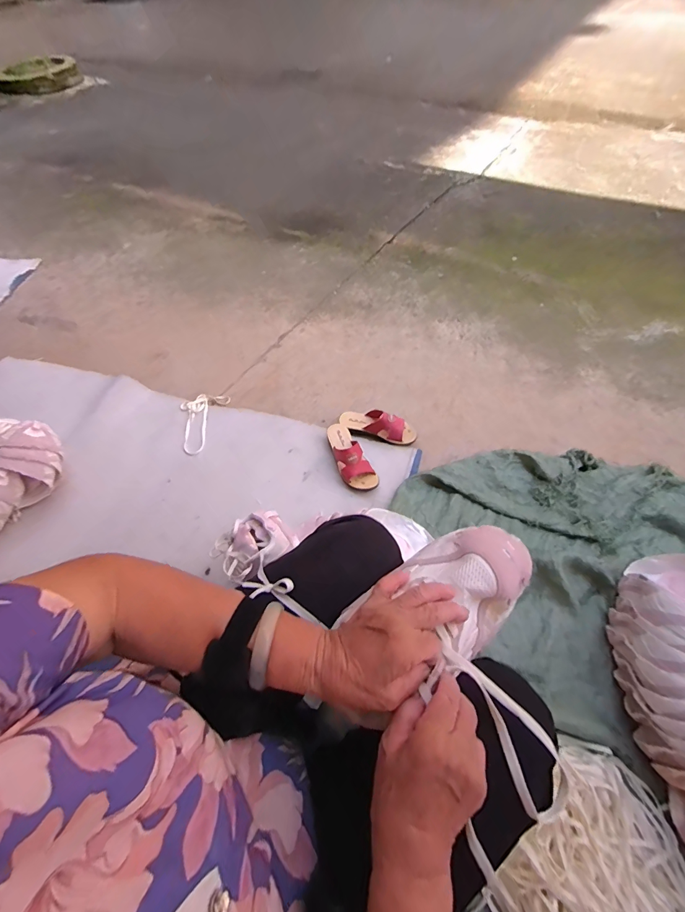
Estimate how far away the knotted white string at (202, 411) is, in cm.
116.9
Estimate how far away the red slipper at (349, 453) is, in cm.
101.9
